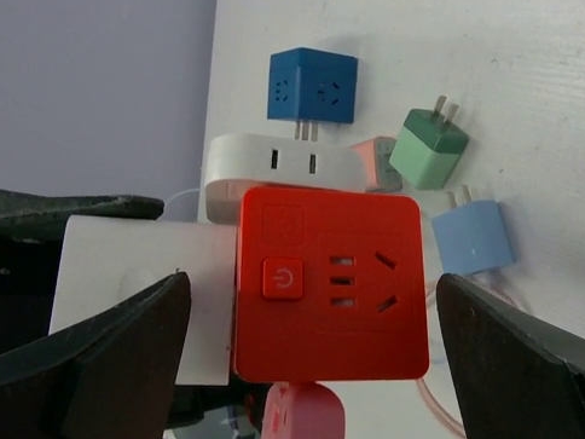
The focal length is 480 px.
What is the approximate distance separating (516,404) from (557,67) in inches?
9.38

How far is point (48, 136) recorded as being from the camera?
0.69 m

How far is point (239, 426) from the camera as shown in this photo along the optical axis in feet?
2.10

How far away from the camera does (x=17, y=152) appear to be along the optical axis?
0.68 metres

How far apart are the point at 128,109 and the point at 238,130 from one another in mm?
201

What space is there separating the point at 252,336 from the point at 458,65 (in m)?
0.26

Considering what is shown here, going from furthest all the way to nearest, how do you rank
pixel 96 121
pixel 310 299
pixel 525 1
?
pixel 96 121 → pixel 525 1 → pixel 310 299

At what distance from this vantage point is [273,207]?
0.14 m

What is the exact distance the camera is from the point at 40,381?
0.07m

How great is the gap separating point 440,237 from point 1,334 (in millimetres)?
243

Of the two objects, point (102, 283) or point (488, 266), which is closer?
point (102, 283)

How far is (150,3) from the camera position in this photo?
0.70 metres

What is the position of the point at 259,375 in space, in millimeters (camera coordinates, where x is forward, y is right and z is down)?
(131, -9, 43)

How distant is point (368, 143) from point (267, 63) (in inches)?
9.82

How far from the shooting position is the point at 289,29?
20.42 inches

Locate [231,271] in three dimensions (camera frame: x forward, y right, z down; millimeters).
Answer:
(155, -20, 17)

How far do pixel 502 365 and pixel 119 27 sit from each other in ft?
2.40

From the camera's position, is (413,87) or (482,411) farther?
(413,87)

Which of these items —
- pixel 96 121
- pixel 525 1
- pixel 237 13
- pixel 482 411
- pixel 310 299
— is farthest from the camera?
pixel 96 121

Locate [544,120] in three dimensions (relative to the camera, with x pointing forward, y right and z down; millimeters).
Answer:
(267, 146, -57)

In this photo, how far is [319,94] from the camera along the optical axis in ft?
1.32

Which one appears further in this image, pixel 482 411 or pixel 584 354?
pixel 482 411

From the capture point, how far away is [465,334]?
0.12 m
